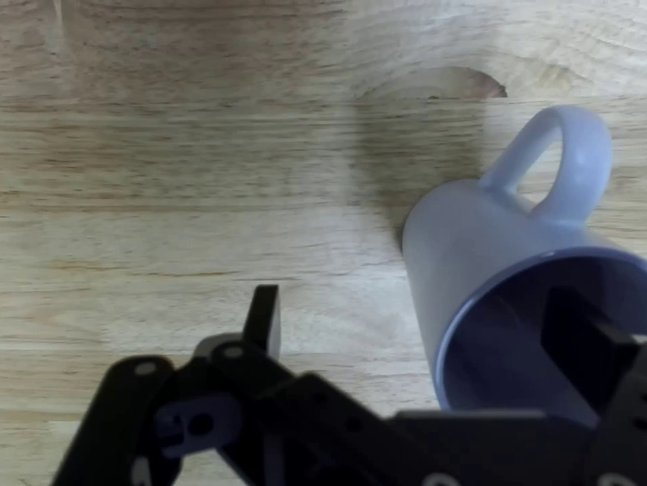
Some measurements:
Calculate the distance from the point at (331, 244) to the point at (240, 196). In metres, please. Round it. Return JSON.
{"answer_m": 0.06}

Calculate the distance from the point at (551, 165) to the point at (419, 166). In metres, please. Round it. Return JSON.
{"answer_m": 0.07}

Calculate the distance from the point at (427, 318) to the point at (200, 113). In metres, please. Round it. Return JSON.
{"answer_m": 0.16}

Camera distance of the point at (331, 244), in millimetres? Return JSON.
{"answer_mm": 286}

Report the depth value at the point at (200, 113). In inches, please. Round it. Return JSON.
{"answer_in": 10}

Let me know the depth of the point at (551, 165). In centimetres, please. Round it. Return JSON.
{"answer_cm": 27}

